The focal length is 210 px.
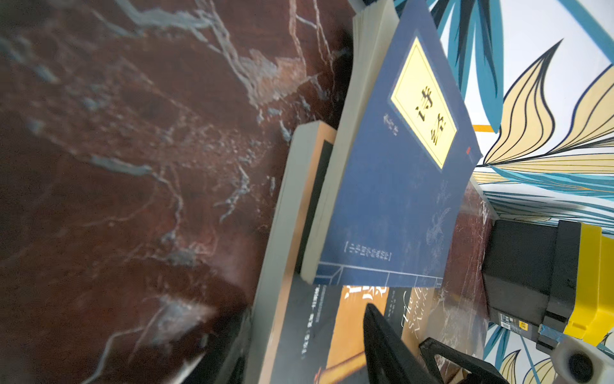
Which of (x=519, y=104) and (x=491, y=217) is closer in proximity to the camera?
(x=519, y=104)

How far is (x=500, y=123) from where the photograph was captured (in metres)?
0.25

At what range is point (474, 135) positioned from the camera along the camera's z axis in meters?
0.18

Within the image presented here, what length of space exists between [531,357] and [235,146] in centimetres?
101.6

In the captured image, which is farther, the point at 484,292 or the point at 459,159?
the point at 484,292

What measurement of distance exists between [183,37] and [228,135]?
31 millimetres

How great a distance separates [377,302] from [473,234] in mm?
350

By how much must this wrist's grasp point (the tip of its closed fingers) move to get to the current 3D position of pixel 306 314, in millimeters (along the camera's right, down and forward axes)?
(0, 2, 3)

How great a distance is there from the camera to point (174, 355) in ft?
0.25

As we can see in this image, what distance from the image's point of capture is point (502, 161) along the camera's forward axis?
34.1 cm

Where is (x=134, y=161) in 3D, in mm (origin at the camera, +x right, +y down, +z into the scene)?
(-52, -8, 64)

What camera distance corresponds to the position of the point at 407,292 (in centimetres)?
18.5

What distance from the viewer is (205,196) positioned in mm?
78

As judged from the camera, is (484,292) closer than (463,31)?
No

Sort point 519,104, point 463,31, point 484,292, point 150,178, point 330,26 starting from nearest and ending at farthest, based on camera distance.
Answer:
point 150,178
point 330,26
point 463,31
point 519,104
point 484,292

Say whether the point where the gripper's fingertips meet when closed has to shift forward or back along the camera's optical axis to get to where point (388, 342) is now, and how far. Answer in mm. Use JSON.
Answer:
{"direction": "back", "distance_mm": 24}

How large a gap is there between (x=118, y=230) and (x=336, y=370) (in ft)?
0.41

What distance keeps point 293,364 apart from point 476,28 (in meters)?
0.23

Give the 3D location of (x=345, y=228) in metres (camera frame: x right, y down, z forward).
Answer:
(0.017, 0.016, 0.096)

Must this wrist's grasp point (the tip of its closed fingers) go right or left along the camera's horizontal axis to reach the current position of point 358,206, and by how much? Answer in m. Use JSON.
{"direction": "right", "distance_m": 0.024}

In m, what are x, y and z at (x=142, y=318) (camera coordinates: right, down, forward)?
(-0.053, 0.039, 0.069)

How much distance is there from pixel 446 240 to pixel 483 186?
0.39m

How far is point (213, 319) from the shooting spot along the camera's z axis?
85 mm

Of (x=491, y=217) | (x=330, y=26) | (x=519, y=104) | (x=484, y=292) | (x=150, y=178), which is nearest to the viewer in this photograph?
(x=150, y=178)

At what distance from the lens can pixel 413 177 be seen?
135mm

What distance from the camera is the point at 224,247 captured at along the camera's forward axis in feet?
0.28

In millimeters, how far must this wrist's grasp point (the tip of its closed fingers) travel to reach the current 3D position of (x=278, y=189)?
53
